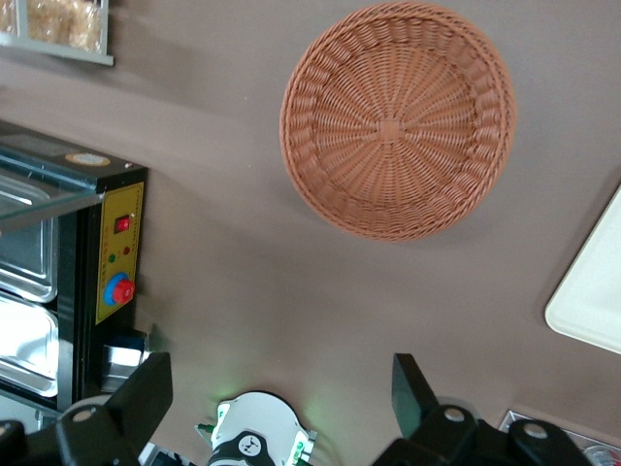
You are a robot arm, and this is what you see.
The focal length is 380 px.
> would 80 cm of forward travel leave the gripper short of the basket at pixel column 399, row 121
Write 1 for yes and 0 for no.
0
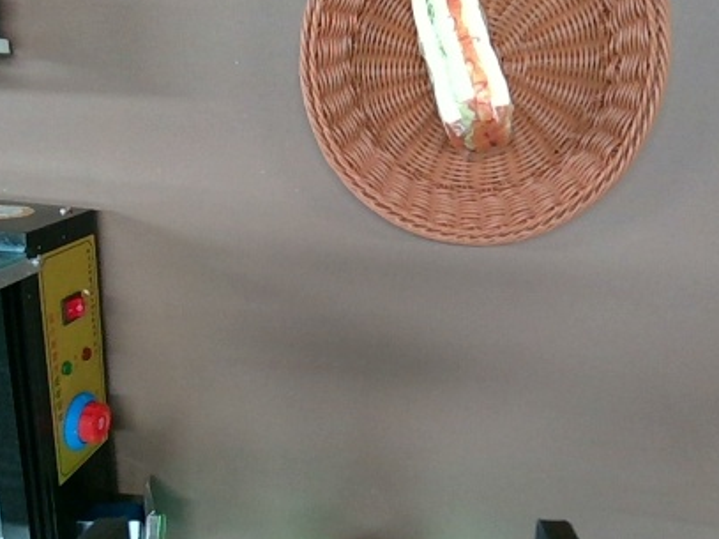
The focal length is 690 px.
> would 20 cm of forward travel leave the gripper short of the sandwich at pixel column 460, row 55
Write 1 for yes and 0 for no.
1
